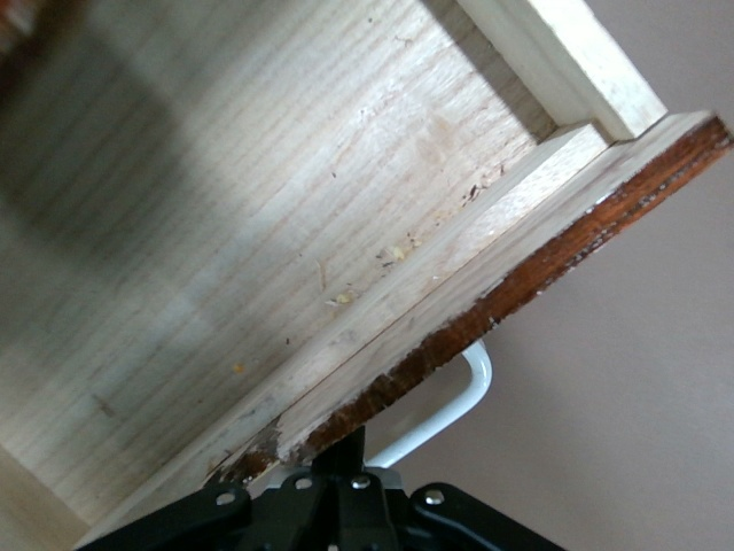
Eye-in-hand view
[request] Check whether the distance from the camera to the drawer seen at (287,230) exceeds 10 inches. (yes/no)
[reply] no
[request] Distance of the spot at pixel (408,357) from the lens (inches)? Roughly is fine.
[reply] 5 inches
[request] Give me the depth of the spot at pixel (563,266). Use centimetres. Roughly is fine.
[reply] 11 centimetres
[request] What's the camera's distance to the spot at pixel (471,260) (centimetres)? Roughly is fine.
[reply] 14 centimetres
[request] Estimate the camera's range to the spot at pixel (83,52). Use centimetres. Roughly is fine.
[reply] 18 centimetres
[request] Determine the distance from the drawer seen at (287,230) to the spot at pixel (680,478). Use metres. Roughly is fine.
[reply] 0.33 metres
